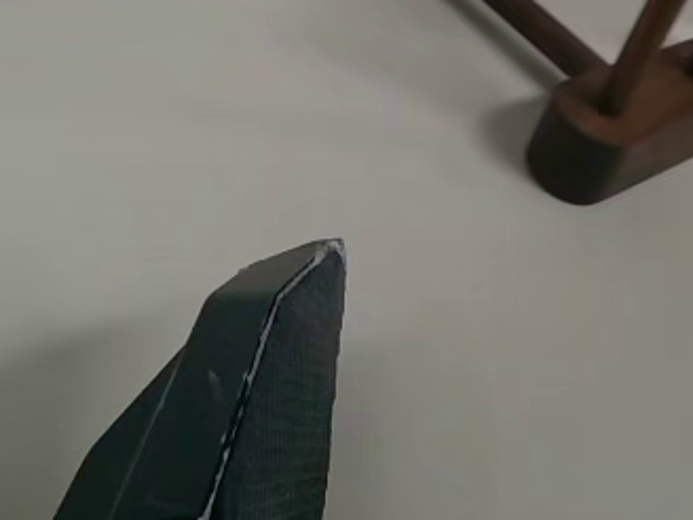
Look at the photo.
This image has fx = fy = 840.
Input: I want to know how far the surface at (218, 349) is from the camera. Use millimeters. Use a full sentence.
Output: The surface at (218, 349) has a depth from the camera of 75 millimeters.
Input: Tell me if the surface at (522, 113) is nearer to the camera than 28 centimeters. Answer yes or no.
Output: yes
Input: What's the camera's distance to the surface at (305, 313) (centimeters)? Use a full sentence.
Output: Relative to the camera, the surface at (305, 313) sits at a depth of 8.8 centimeters.
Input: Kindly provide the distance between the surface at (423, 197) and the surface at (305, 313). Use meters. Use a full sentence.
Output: The distance of the surface at (423, 197) from the surface at (305, 313) is about 0.095 meters.
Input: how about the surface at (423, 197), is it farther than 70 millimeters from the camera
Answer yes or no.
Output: yes
